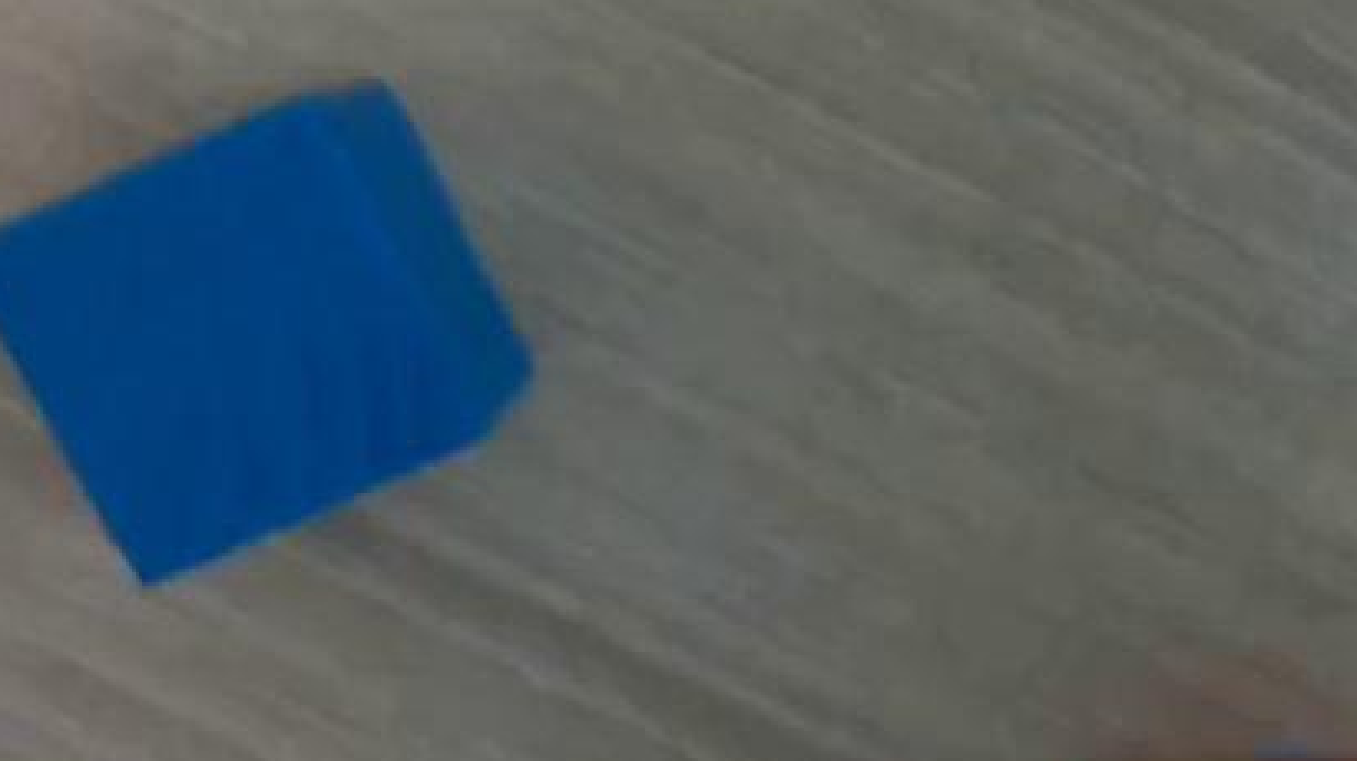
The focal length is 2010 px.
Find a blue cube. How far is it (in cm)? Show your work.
Location: (256, 325)
Opposite edges: (51, 424), (457, 222)
Size in the image = √((457 − 51)² + (424 − 222)²) = 453 px
Actual size ≈ 3.1 cm
Depth = focal length × actual size / size in the image = 2010 × 3.1 / 453 = 13.8 cm
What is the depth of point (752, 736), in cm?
16.3
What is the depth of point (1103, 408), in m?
0.160
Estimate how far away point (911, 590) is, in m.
0.162
